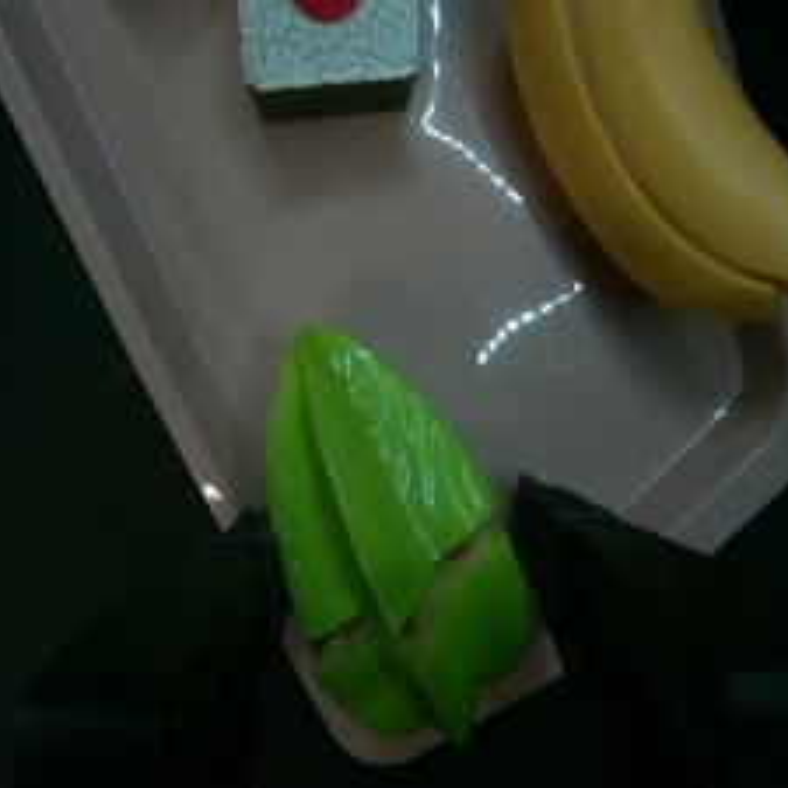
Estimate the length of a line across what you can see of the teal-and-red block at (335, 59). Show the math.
True span ~ 3.9 cm
Edge pixels: (243, 59), (418, 59)
Apparent span = 418 - 243 = 175 px
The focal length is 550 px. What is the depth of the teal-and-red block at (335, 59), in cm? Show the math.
Distance from the camera = focal length * true span / apparent span = 550 * 3.9 / 175 = 12.3 cm
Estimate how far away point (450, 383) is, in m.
0.150
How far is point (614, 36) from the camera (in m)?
0.114
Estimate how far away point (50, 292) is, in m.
0.146
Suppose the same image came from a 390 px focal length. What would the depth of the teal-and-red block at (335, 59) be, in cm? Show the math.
Distance from the camera = focal length * true span / apparent span = 390 * 3.9 / 175 = 8.7 cm
